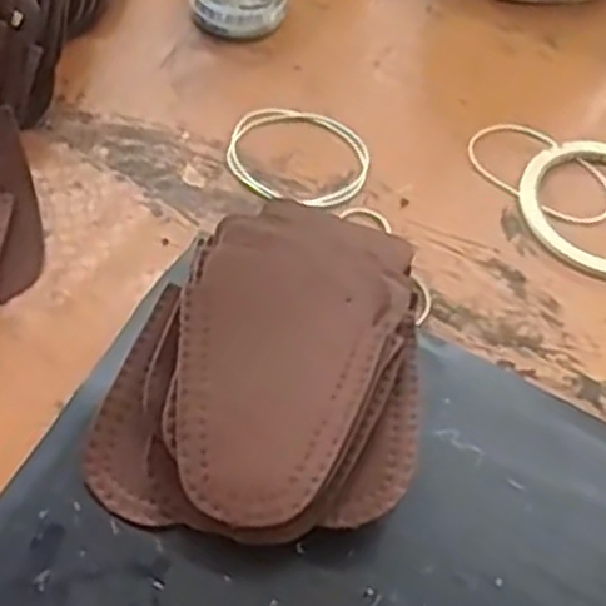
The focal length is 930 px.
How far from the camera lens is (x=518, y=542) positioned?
1.327 ft

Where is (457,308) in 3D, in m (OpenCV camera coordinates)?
(0.081, 0.003, 0.492)

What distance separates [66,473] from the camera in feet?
1.302

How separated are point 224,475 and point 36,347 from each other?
0.130 m

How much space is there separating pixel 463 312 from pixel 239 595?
19.5cm

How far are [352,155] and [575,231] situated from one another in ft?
0.435

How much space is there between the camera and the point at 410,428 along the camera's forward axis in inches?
15.70

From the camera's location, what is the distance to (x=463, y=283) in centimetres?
50.1

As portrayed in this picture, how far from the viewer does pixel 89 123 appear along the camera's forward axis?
1.746 feet

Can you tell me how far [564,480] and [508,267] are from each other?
134mm

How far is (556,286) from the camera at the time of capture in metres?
0.507

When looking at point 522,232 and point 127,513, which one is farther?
point 522,232

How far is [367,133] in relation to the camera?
552 millimetres

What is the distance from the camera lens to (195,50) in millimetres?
577

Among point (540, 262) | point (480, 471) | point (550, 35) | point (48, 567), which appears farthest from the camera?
point (550, 35)

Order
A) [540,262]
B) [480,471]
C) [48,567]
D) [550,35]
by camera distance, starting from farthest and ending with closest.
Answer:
[550,35], [540,262], [480,471], [48,567]

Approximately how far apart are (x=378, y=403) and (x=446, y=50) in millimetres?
296

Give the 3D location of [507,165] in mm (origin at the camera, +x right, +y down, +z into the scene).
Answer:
(120, -81, 551)

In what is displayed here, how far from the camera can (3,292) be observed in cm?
45.8

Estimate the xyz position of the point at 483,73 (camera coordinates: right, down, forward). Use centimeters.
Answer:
(11.4, -14.6, 59.4)

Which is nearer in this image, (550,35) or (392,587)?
(392,587)

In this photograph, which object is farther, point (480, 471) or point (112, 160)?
point (112, 160)

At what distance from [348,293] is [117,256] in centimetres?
13.4
